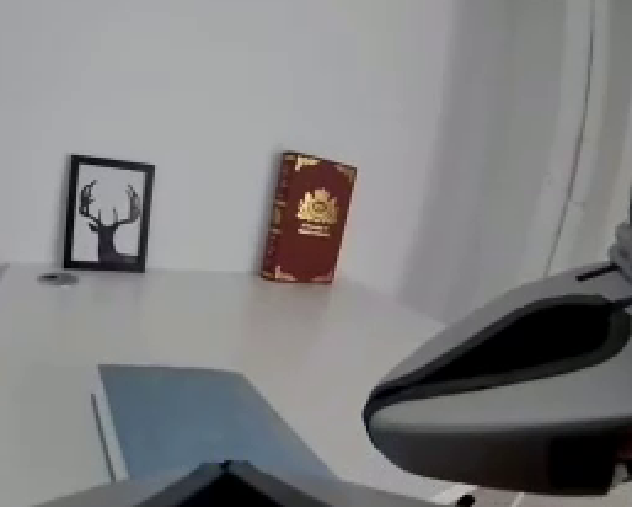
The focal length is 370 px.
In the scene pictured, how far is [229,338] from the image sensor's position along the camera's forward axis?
451 millimetres

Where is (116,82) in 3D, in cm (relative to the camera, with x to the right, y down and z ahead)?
(-32.5, -30.2, 54.1)

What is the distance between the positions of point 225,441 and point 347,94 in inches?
30.41

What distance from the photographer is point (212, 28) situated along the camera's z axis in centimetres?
61.7

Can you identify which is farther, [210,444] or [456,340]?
[210,444]

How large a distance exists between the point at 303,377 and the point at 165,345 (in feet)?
0.523

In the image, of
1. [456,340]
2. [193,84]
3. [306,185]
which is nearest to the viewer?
[456,340]

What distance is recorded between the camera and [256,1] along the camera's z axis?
65.3 cm

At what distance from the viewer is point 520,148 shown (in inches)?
45.40

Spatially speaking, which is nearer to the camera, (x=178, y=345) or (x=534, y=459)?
(x=534, y=459)

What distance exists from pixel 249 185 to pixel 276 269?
7.22 inches

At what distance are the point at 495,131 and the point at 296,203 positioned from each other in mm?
815

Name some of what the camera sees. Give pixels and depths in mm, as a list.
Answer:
- notebook (195,422): 269 mm

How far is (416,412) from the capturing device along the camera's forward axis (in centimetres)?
10.9

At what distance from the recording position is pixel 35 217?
0.506 metres

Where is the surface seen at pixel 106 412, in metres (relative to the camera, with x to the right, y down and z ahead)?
(-0.160, 0.128, 0.247)

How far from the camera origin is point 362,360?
48.5cm

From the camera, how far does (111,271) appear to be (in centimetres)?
58.1
